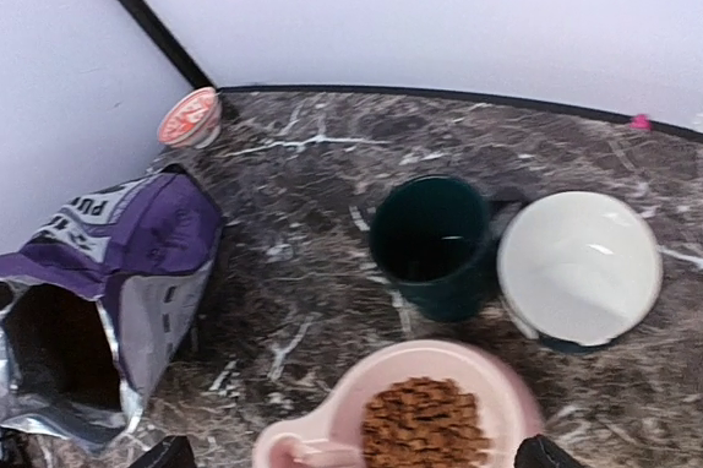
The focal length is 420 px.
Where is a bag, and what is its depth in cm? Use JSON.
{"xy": [104, 271], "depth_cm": 26.1}
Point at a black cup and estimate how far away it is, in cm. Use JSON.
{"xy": [434, 243], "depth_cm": 35.1}
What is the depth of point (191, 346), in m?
0.431
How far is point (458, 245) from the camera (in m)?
0.343
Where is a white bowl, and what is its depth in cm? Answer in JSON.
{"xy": [578, 255], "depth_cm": 27.5}
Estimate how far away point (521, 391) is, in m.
0.248
